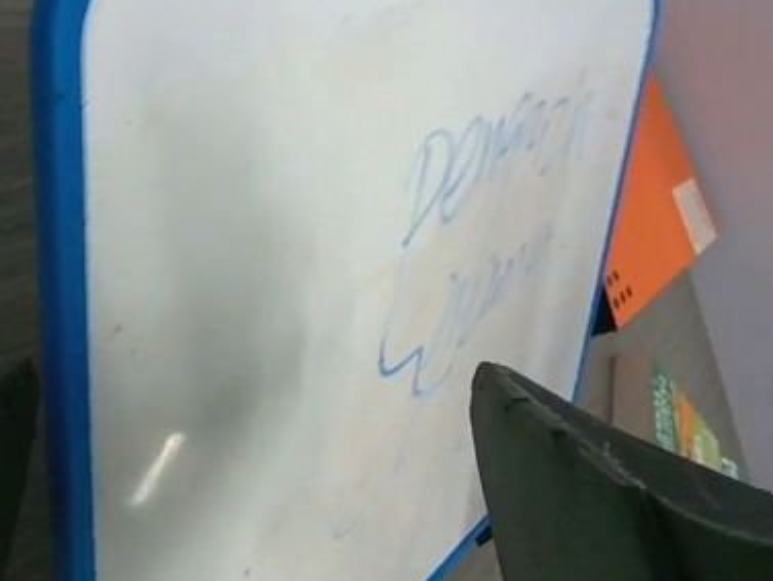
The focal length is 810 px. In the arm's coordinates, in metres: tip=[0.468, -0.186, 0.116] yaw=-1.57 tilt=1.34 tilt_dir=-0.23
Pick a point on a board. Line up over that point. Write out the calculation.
Board: pixel (238, 152)
Spot straight below the gripper: (227, 387)
Gap right in the picture ≈ -0.018 m
Gap up in the picture ≈ 0.035 m
Picture right, in the arm's axes = (cos(yaw), sin(yaw)) = (cos(-1.57), sin(-1.57)) = (0.001, -1.000)
Picture up, in the arm's axes = (-sin(yaw), cos(yaw)) = (1.000, 0.001)
Move = gap right × picture right + gap up × picture up = -0.018 × (0.001, -1.000) + 0.035 × (1.000, 0.001) = (0.035, 0.018) m
New position = tip + move = (0.468, -0.186) + (0.035, 0.018) = (0.503, -0.168) m
Length of the move = √(0.035² + 0.018²) = 0.039 m
Lined up to begin with (within 0.02 m)? 0.039 ≥ 0.02, so no
